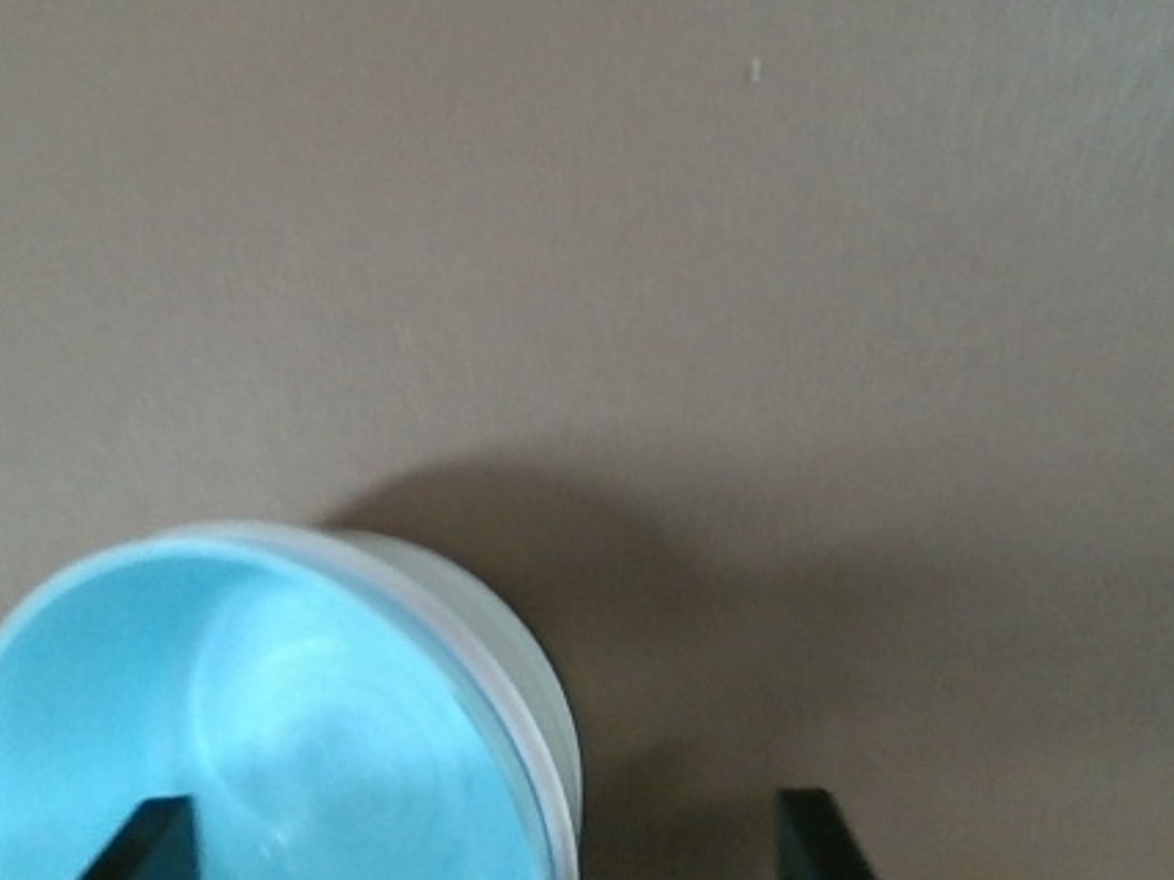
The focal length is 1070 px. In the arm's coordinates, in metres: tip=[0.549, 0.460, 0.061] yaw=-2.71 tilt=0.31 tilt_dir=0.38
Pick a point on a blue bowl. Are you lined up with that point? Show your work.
Blue bowl: pixel (265, 826)
Spot straight below the gripper: (509, 796)
Error right in the image ≈ -0.061 m
Error up in the image ≈ -0.024 m
Image right, in the arm's axes = (cos(yaw), sin(yaw)) = (cos(-2.71), sin(-2.71)) = (-0.908, -0.418)
Image up, in the arm's axes = (-sin(yaw), cos(yaw)) = (0.418, -0.908)
Move = error right * image right + error up * image up = -0.061 * (-0.908, -0.418) + (-0.024) * (0.418, -0.908) = (0.045, 0.047) m
Target = tip + move = (0.549, 0.460) + (0.045, 0.047) = (0.594, 0.507) m
Length of the move = sqrt(0.045^2 + 0.047^2) = 0.065 m
Lined up (within 0.02 m)? 0.065 >= 0.02, so no
